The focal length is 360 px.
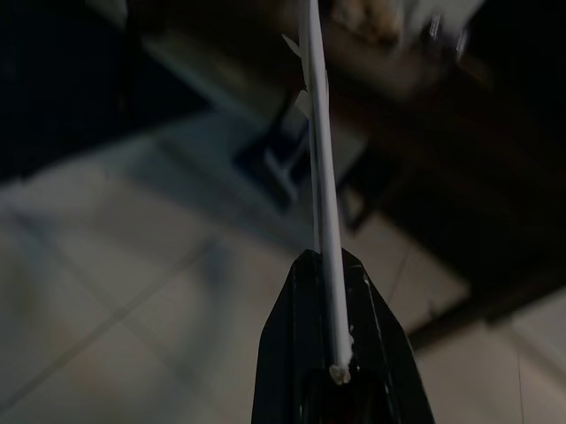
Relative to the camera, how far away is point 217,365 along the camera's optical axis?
87.5 centimetres

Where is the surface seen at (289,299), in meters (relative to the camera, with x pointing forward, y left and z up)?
(0.080, -0.001, -0.020)

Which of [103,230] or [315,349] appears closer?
[315,349]

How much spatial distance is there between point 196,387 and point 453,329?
1.959ft

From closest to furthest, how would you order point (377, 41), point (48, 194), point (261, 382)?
point (261, 382)
point (377, 41)
point (48, 194)

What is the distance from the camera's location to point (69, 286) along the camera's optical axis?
836 mm

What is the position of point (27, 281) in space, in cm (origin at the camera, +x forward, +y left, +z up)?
(81.3, 58.1, -16.0)

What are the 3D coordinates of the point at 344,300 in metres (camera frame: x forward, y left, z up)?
(0.075, -0.012, -0.019)

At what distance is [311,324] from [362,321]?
0.010 m

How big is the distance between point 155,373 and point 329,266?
0.869 meters

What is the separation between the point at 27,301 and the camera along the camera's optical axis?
79.8 centimetres

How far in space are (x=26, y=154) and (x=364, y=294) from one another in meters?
1.150

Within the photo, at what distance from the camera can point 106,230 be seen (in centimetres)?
94.3

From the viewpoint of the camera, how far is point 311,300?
79 mm

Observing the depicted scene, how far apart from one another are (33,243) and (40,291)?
121mm

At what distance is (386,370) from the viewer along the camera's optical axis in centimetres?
6.6

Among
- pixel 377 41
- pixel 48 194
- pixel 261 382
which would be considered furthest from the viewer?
pixel 48 194

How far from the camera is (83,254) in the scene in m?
0.885

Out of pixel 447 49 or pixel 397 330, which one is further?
pixel 447 49

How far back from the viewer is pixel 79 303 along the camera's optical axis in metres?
0.827

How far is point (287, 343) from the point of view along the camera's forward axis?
71 millimetres

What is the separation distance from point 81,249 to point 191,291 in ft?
0.938

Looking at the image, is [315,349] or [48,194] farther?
[48,194]
